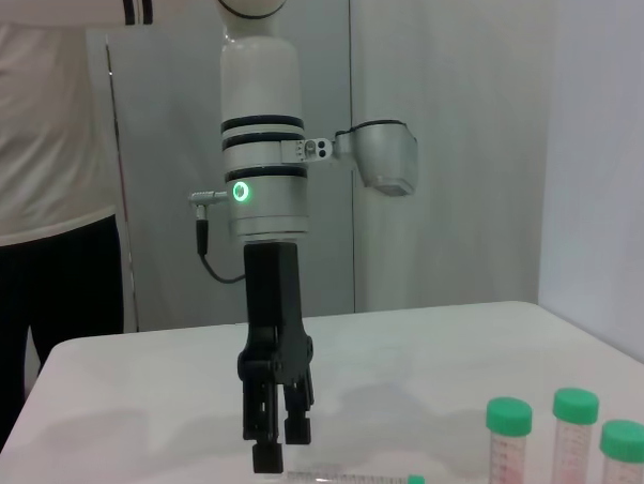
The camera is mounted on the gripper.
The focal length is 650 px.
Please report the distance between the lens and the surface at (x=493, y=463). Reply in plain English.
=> About 0.321 m from the camera.
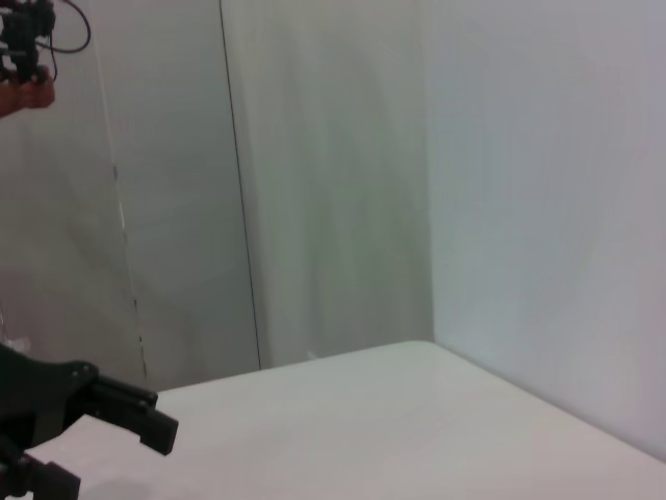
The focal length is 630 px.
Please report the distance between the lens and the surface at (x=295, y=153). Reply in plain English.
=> About 1.256 m from the camera.
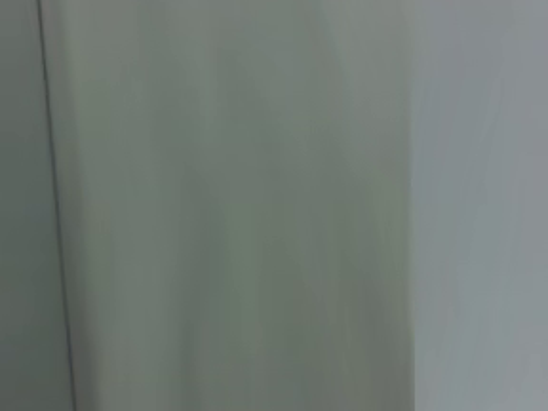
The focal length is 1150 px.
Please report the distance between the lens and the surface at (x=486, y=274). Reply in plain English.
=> About 0.729 m from the camera.
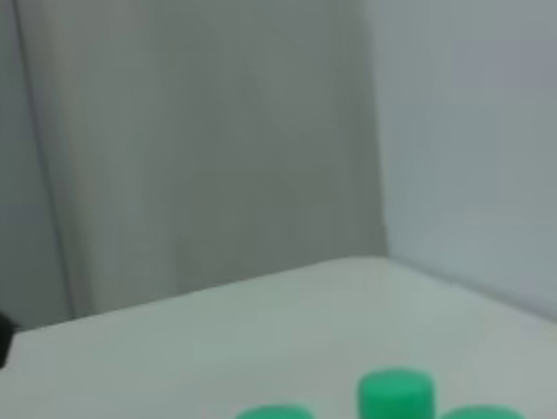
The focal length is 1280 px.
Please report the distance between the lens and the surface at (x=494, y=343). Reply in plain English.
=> About 0.749 m from the camera.
